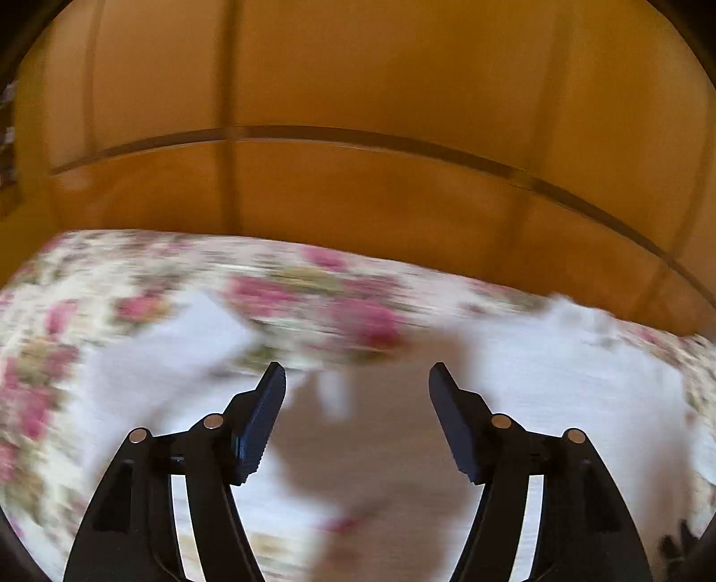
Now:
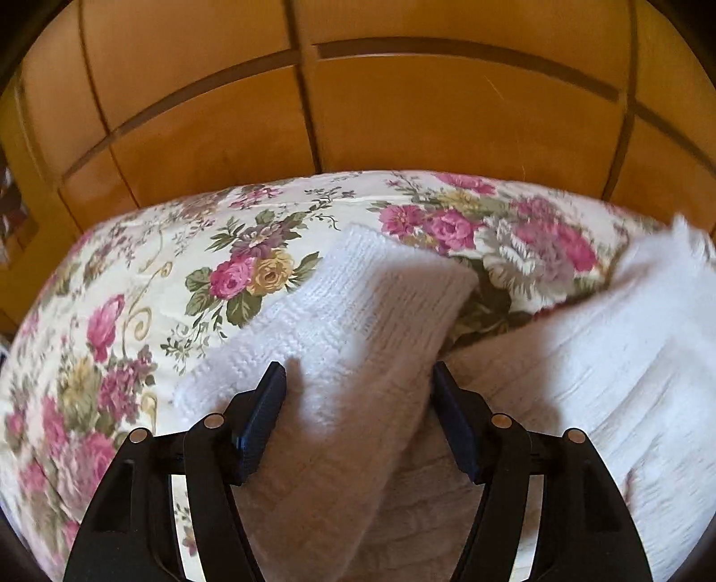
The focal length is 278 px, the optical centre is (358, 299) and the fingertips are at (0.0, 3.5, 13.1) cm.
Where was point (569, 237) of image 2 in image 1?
[376, 317]
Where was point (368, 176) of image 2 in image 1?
[256, 245]
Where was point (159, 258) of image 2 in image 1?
[102, 281]
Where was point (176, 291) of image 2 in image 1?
[106, 308]
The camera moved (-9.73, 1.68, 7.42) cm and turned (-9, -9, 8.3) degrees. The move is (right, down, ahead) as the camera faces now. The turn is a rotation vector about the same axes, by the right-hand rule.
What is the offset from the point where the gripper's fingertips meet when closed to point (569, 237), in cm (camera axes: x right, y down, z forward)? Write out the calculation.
Match in image 1: (376, 317)
Lens distortion: too large to triangulate
Depth by eye: about 15.4 cm
Right of the camera: about 15.3 cm
Down from the camera: about -4.5 cm
From the fingertips = (right, down, depth) - fingertips = (15.3, -4.5, 15.4) - (0.0, 3.5, 13.1) = (15.3, -8.0, 2.3) cm
Would closing now pinch that exact spot? no
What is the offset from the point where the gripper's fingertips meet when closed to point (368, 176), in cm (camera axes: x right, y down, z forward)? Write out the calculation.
Match in image 1: (256, 245)
Lens distortion: too large to triangulate
Depth by eye: about 23.3 cm
Right of the camera: about 0.9 cm
Down from the camera: about -11.1 cm
From the fingertips = (right, down, depth) - fingertips = (0.9, -11.1, 23.3) - (0.0, 3.5, 13.1) = (0.9, -14.6, 10.2) cm
Would closing now pinch that exact spot? no
